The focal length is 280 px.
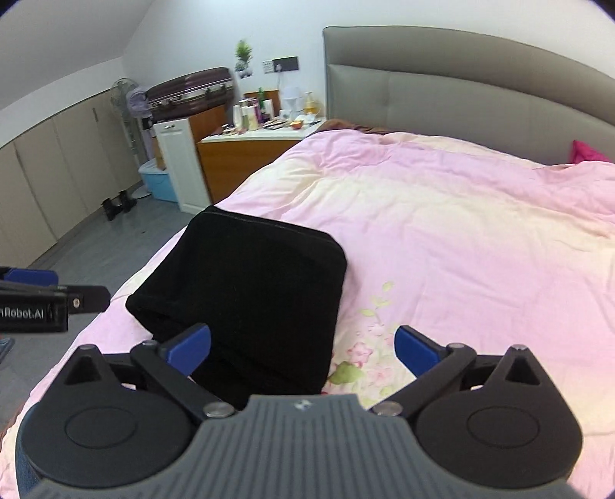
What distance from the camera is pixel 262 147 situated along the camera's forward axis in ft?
4.50

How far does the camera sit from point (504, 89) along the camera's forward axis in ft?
2.54

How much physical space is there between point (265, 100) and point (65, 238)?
93.93 inches

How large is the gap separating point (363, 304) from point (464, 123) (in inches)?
37.50

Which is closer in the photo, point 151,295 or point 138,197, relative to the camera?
point 151,295

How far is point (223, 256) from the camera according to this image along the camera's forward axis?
14.98 inches

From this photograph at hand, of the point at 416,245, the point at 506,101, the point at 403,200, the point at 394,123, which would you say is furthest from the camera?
the point at 394,123

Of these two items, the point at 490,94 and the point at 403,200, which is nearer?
the point at 403,200

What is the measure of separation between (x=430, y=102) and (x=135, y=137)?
2.69 meters

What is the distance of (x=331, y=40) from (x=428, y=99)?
56.5 cm

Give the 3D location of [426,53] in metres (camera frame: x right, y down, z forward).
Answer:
(0.522, -0.854, 0.892)

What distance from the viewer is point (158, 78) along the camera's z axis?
184.1cm

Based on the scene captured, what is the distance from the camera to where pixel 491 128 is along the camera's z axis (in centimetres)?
85.7

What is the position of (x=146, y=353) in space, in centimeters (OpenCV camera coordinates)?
(-5.0, 3.1, 7.8)

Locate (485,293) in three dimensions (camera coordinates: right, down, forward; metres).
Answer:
(0.298, 0.060, 0.395)

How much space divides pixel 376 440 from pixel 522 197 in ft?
2.57

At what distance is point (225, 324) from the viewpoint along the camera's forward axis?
30.5cm

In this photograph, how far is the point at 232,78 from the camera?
1600mm

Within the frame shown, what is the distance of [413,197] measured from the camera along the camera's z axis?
0.65m

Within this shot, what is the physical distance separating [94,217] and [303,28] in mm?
2663

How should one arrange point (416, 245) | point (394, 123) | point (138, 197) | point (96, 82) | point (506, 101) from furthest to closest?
point (138, 197) → point (96, 82) → point (394, 123) → point (506, 101) → point (416, 245)

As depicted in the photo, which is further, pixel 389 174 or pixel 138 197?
pixel 138 197

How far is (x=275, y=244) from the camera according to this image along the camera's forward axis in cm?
40.1
